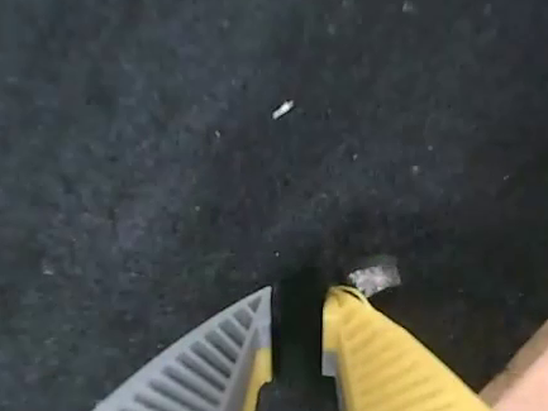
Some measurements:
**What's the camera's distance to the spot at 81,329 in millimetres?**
~130 mm

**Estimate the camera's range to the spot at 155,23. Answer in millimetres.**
~114 mm

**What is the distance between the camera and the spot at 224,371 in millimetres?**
~102 mm

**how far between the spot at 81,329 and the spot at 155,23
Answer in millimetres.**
~67 mm

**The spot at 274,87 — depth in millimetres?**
~116 mm

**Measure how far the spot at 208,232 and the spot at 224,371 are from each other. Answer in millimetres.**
~33 mm

